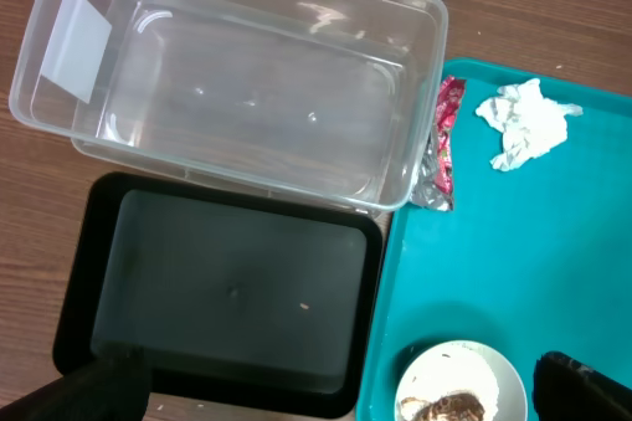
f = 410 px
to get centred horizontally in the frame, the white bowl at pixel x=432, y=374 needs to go left.
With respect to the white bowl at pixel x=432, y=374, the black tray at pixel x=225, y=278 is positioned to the left in the frame.
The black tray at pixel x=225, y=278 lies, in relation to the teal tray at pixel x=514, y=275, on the left side of it in the image.
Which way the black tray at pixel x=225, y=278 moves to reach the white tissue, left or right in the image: right.
